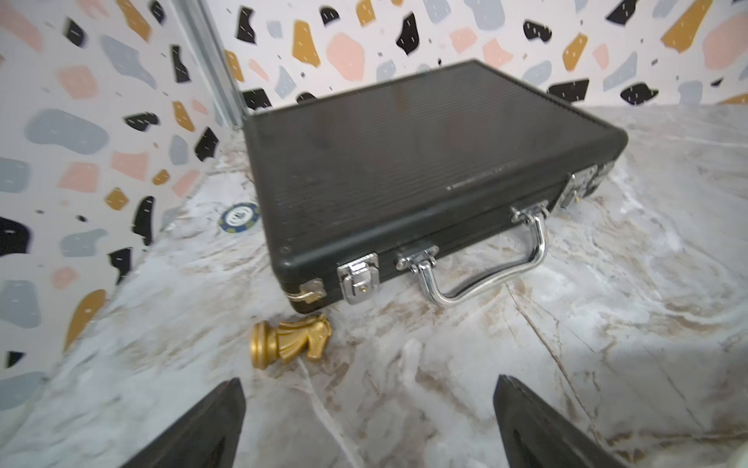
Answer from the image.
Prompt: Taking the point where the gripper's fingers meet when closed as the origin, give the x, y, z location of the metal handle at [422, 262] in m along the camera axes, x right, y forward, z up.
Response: 0.038, 0.092, 0.038

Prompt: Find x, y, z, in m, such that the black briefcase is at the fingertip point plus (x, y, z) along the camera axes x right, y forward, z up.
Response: 0.022, 0.102, 0.102

